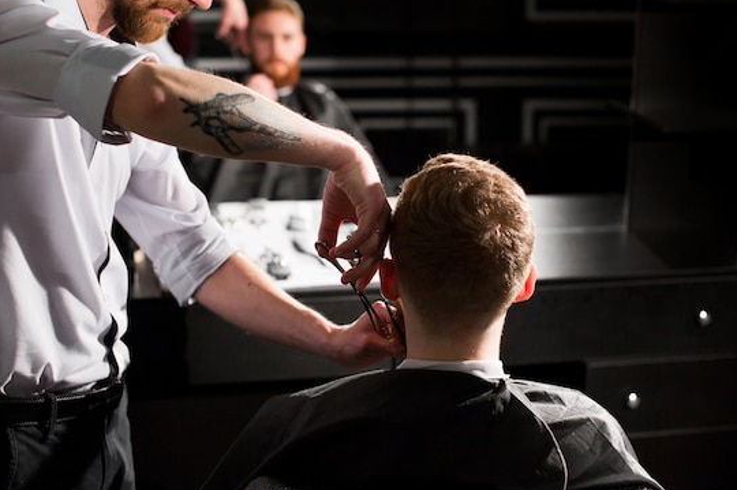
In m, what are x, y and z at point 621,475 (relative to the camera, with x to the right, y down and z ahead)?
(0.33, 0.30, 1.54)

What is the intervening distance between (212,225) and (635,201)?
1495mm

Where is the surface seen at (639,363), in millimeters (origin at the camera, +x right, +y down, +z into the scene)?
(637, 279, 2734)

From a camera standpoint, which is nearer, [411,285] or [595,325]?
[411,285]

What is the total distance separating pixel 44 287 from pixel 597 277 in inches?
55.7

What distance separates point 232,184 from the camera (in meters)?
3.57

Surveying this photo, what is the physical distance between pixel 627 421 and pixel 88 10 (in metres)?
1.67

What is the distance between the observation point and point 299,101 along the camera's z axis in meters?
4.03

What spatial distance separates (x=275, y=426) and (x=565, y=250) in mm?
1441

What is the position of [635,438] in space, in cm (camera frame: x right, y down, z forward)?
(64, 46, 278)

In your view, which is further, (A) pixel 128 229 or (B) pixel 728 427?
(B) pixel 728 427

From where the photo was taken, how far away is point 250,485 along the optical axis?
5.15 ft

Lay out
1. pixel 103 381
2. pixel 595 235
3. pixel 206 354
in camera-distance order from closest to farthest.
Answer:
pixel 103 381, pixel 206 354, pixel 595 235

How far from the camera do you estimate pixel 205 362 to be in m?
2.62

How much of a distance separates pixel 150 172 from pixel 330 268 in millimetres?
848

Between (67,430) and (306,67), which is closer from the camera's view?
(67,430)

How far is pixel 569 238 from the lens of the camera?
3.06 metres

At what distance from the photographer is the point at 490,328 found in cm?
156

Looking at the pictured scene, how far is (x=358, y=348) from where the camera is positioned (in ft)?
6.21

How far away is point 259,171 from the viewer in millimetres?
3635

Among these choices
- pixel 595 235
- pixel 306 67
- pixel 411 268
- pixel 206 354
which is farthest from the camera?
pixel 306 67

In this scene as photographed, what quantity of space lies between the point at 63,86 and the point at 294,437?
1.83 feet

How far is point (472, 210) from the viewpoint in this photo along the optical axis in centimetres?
150
